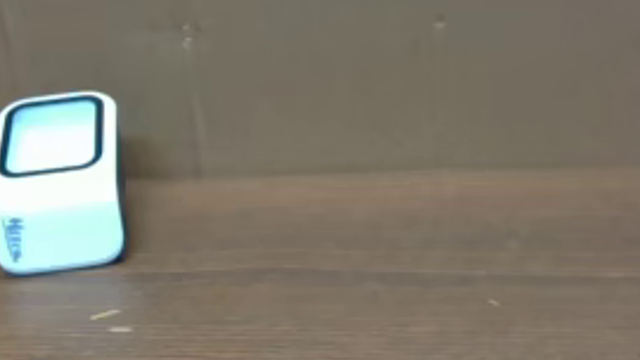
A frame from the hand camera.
Depth check: which is nearer the camera, the point at (212, 325) or the point at (591, 216)?
The point at (212, 325)
Tell me the distance between the camera and the point at (482, 143).
62.2 centimeters
What's the distance from my viewpoint to the point at (67, 290)?
48.9 centimeters
Estimate the camera's range to the point at (69, 313).
46.4 centimeters
Distance, the point at (67, 290) to the point at (591, 216)?
35.7 centimeters
Is the point at (593, 74) less than 100 centimeters out from the lens? True or false?
True
Tell me how far into the scene the point at (181, 316) sits, measured from the camera.
45.5 centimeters
In the actual world, the point at (69, 313) is how far from the point at (212, 325)?
9.5 centimeters
